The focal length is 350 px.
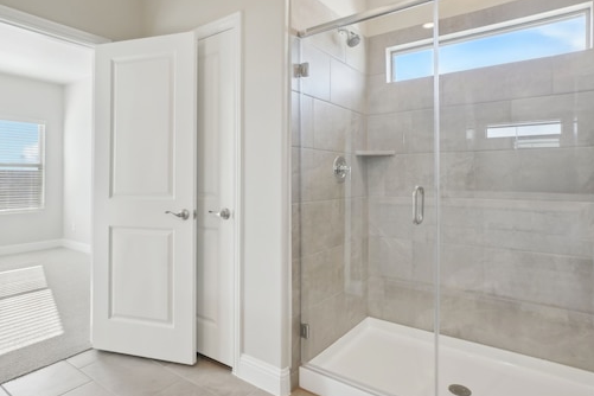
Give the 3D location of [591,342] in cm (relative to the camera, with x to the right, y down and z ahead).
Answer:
(163, 80, 191)

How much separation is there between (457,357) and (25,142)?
642 centimetres

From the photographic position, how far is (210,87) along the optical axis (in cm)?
222

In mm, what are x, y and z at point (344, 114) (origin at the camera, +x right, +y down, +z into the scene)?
(319, -556, 2291)

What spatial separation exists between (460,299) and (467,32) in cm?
173

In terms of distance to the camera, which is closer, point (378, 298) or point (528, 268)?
point (528, 268)

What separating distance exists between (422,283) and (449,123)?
1.08 meters

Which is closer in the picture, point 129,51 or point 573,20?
point 573,20

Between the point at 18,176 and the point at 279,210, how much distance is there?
5.50 m

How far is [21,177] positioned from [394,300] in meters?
5.87

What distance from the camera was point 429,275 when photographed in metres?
2.31

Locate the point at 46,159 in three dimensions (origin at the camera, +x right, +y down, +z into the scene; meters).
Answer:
(-3.94, -0.62, 5.73)

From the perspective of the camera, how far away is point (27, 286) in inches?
151

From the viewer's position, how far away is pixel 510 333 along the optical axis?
7.06 ft

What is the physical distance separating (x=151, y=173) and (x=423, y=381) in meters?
1.99

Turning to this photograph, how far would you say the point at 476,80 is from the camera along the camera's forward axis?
2162 mm

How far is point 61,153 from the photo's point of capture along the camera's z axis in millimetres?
5863

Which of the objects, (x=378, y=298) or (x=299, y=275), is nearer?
(x=299, y=275)

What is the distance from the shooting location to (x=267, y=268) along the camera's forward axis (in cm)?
198

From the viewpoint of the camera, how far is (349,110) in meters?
2.33

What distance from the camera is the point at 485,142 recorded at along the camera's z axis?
2.17m
